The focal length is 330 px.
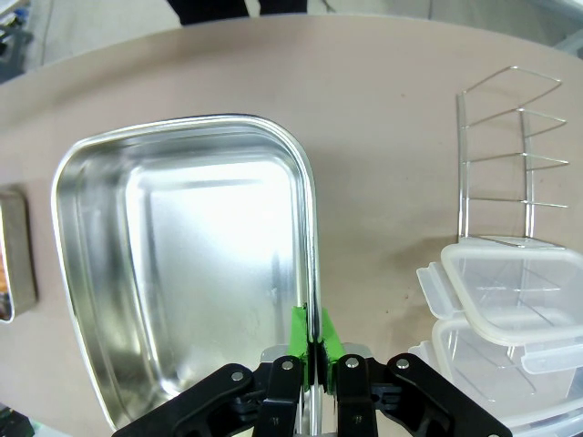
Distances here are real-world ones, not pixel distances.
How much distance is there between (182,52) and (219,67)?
2.00 inches

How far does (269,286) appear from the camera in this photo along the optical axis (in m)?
0.308

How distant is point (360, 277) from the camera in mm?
326

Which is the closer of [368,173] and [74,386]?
[368,173]

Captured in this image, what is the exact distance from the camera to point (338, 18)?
0.301 metres

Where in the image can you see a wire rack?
[509,155]

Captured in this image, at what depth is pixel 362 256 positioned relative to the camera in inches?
12.76

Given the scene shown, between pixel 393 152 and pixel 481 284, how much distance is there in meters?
0.170

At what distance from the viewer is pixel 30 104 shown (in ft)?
1.111

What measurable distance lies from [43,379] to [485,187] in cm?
67.6

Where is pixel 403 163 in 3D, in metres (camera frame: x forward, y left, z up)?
(0.311, -0.111, 0.063)

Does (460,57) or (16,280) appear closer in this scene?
(460,57)

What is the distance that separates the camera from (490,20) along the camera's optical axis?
104.0 centimetres

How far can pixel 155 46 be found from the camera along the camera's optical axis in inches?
12.55

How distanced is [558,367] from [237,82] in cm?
37.1

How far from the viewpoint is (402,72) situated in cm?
30.2

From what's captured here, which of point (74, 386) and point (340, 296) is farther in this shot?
point (74, 386)

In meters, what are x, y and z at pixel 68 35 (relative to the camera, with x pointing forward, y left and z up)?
(1.244, 1.180, 1.017)
